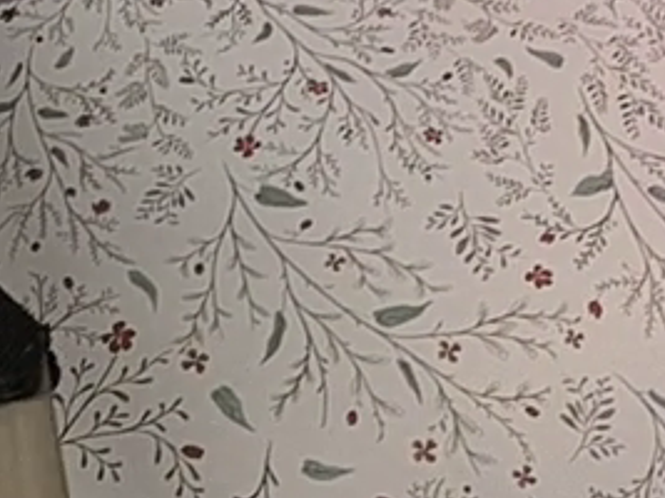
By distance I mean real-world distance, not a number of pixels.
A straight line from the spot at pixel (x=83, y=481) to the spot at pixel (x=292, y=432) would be four inches long.
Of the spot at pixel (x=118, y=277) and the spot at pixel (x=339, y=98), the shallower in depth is the spot at pixel (x=118, y=277).
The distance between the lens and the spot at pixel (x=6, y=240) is twenty inches.
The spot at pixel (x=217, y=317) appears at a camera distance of nineteen inches.
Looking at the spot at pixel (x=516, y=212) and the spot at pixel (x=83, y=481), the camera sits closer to the spot at pixel (x=83, y=481).
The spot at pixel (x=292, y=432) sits seventeen inches from the camera.
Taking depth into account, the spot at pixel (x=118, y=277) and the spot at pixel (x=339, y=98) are eight inches apart.
